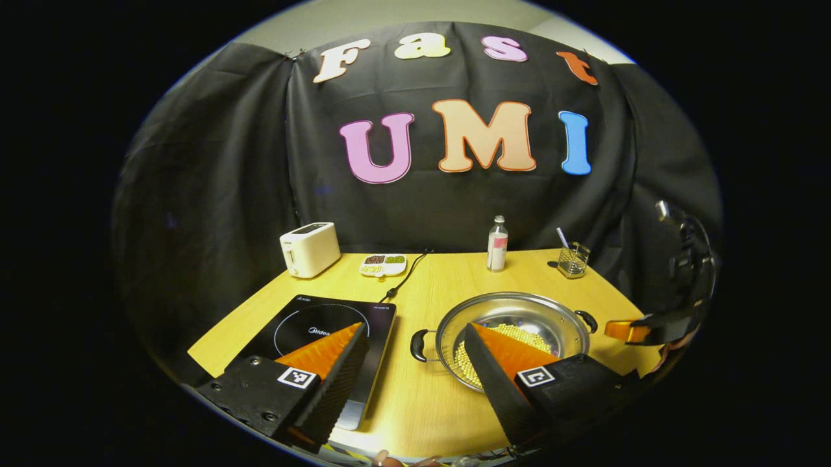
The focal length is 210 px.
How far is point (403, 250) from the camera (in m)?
0.851
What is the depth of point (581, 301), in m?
0.388
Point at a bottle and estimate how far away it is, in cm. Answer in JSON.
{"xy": [497, 244], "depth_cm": 59.0}
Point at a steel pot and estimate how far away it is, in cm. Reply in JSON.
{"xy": [513, 327], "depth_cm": 33.2}
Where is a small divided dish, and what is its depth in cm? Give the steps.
Location: (384, 264)
Endpoints: (360, 266), (405, 264)
Apparent size = sqrt((405 - 360)^2 + (266 - 264)^2) = 45 px
True size: about 15.8 cm
Depth = focal length * true size / apparent size = 210 * 15.8 / 45 = 73.7 cm
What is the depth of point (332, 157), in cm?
73.5
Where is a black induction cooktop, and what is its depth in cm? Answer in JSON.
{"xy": [305, 324], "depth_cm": 32.7}
